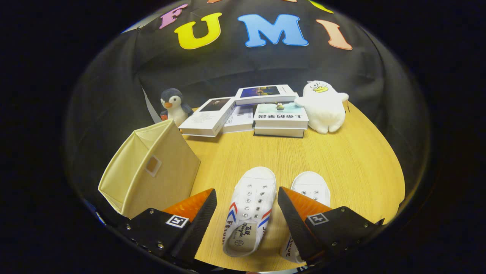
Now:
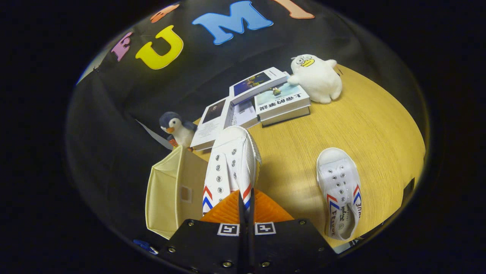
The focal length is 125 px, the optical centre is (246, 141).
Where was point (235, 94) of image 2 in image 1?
[241, 96]
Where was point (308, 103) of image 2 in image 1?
[305, 126]
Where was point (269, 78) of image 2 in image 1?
[278, 93]
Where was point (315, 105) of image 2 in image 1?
[311, 131]
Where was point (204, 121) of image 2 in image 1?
[202, 110]
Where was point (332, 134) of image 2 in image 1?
[316, 161]
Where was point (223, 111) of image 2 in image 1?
[223, 108]
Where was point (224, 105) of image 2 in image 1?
[226, 103]
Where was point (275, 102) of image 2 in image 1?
[274, 115]
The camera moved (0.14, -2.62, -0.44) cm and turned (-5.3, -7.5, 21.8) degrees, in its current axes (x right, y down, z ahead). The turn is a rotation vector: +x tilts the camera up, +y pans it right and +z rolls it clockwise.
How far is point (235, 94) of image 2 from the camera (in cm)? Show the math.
In image 1: (241, 96)
Lens distortion: too large to triangulate
Depth by eye ≈ 45.9 cm
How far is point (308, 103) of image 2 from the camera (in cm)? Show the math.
In image 1: (305, 126)
Lens distortion: too large to triangulate
Depth by eye ≈ 31.4 cm
